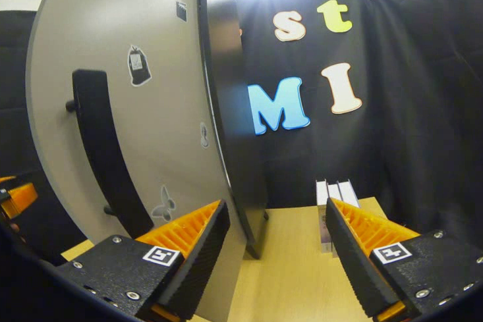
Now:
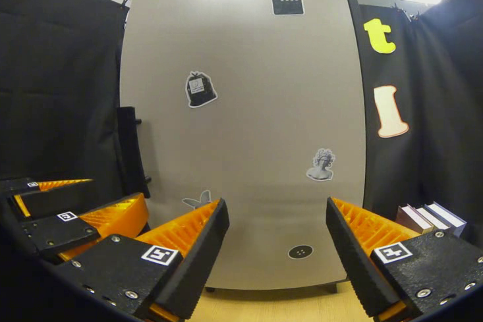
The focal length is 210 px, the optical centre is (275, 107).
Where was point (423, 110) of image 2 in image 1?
[381, 86]
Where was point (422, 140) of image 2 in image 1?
[381, 116]
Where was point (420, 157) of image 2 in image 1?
[378, 133]
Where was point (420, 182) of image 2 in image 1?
[383, 161]
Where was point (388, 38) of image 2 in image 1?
[344, 17]
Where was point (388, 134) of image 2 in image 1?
[341, 110]
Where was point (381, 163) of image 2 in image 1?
[334, 140]
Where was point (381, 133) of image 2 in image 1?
[334, 109]
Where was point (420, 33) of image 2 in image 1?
[378, 8]
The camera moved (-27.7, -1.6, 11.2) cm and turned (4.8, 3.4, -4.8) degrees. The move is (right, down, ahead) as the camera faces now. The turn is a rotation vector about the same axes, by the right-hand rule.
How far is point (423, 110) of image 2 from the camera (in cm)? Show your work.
In image 1: (381, 86)
Lens distortion: too large to triangulate
Depth ≈ 86.9 cm
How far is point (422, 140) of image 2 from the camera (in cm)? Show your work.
In image 1: (381, 116)
Lens distortion: too large to triangulate
Depth ≈ 83.8 cm
